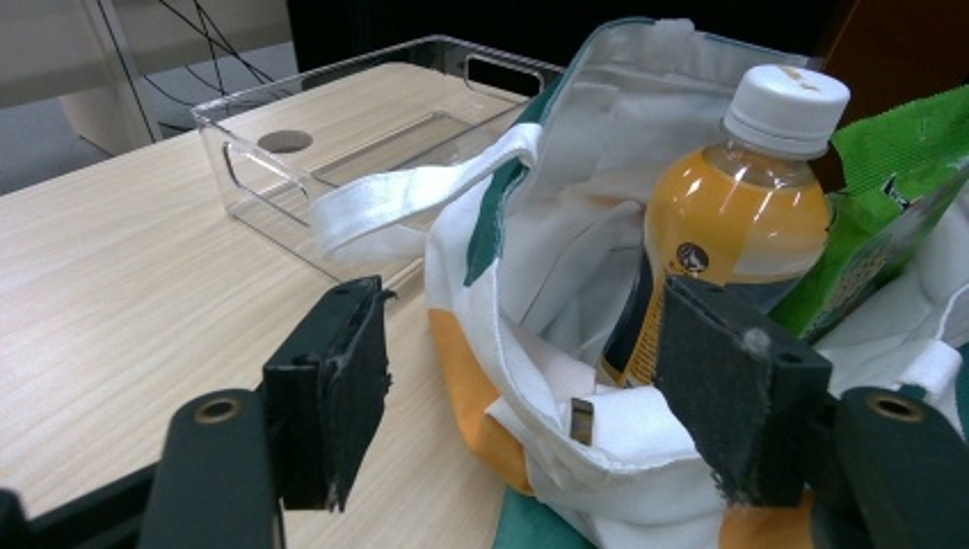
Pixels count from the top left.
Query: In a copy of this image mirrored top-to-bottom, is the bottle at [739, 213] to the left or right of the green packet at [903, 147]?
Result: Left.
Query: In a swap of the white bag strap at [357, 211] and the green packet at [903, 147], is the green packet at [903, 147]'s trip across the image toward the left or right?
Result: Left.
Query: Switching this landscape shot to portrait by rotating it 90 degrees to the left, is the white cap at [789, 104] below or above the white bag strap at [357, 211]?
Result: Above.
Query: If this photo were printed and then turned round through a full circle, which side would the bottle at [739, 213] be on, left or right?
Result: Right.
